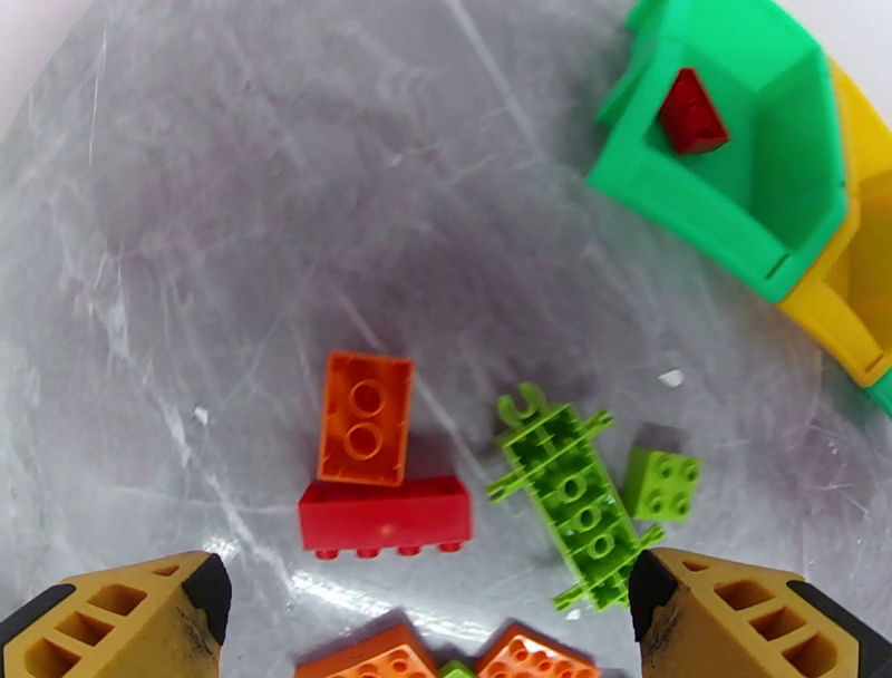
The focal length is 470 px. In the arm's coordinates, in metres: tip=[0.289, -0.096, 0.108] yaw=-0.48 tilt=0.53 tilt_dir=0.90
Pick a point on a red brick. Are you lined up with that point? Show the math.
Red brick: at (385, 515)
Spot straight below the gripper: (414, 496)
Gap right in the picture ≈ -0.011 m
Gap up in the picture ≈ -0.007 m
Picture right, in the arm's axes = (cos(yaw), sin(yaw)) = (cos(-0.48), sin(-0.48)) = (0.887, -0.462)
Picture up, in the arm's axes = (-sin(yaw), cos(yaw)) = (0.462, 0.887)
Move = gap right × picture right + gap up × picture up = -0.011 × (0.887, -0.462) + (-0.007) × (0.462, 0.887) = (-0.013, -0.001) m
New position = tip + move = (0.289, -0.096) + (-0.013, -0.001) = (0.276, -0.097) m
Distance to move = √((-0.013)² + (-0.001)²) = 0.013 m
Lined up (within 0.02 m)? 0.013 < 0.02, so yes
